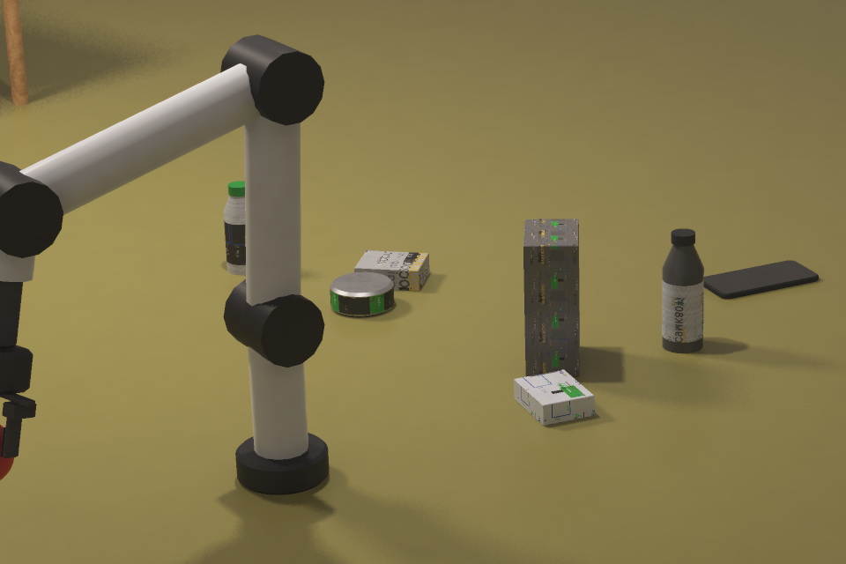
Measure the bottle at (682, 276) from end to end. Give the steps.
Actual size ≈ 15.9 cm
Edge pixels: (682, 228), (682, 352)
Apparent size = 352 - 228 = 124 px
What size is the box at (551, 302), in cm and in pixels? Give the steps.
Actual size ≈ 18.8 cm
Edge pixels: (550, 219), (552, 371)
Apparent size = sqrt((552 - 550)^2 + (371 - 219)^2) = 152 px
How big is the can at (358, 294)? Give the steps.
Actual size ≈ 8.3 cm
Edge pixels: (330, 294), (393, 294)
Apparent size = 393 - 330 = 63 px
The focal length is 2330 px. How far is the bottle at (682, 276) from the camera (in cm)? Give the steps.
Depth = focal length * actual size / apparent size = 2330 * 15.9 / 124 = 298.8 cm
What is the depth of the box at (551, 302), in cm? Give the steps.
Depth = focal length * actual size / apparent size = 2330 * 18.8 / 152 = 288.2 cm
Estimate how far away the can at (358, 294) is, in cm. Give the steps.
Depth = focal length * actual size / apparent size = 2330 * 8.3 / 63 = 307.0 cm
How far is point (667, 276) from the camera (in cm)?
291.3
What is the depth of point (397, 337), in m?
3.02
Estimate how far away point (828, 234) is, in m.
3.32
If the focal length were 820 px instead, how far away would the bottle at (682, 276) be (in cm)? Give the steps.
Depth = focal length * actual size / apparent size = 820 * 15.9 / 124 = 105.1 cm
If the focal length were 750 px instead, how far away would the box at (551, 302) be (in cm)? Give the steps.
Depth = focal length * actual size / apparent size = 750 * 18.8 / 152 = 92.8 cm
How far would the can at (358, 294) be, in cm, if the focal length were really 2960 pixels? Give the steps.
Depth = focal length * actual size / apparent size = 2960 * 8.3 / 63 = 390.0 cm
